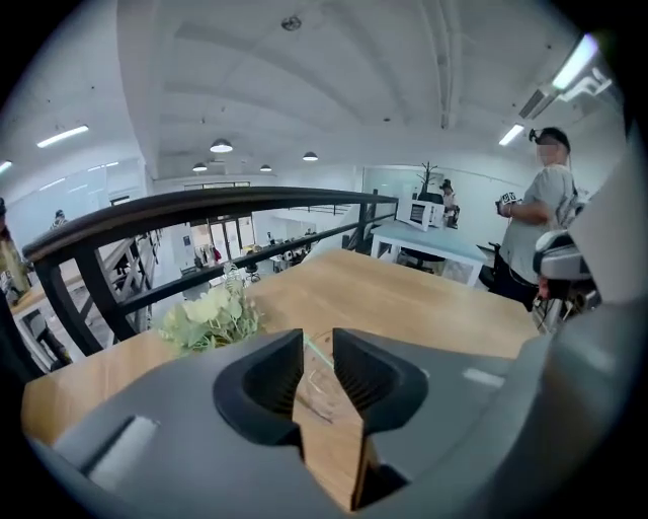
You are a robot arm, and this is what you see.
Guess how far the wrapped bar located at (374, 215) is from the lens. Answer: Not in the image
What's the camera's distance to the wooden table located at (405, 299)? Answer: 0.365 metres
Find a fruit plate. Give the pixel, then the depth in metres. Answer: Fruit plate not visible
